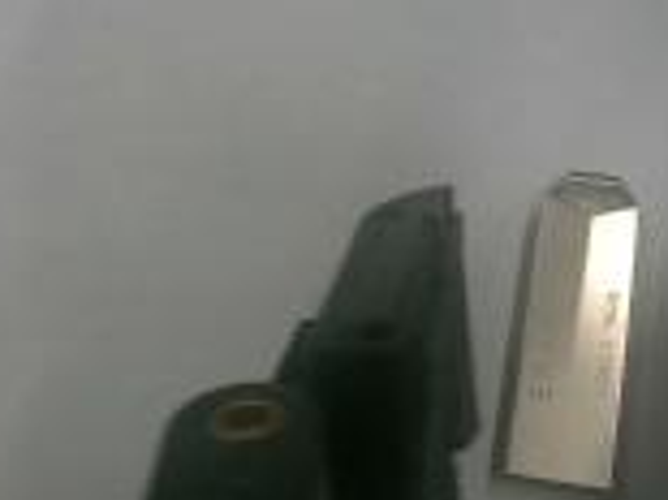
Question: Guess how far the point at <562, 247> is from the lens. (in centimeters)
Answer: Its depth is about 11.2 centimeters.

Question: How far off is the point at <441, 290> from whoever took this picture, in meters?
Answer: Around 0.084 meters.

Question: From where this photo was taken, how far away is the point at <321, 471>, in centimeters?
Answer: 6.5 centimeters, roughly.

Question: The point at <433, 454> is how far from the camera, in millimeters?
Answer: Looks like 77 millimeters.

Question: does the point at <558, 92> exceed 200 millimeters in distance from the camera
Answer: no

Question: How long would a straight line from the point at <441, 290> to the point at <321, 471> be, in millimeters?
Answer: I get 25 millimeters.

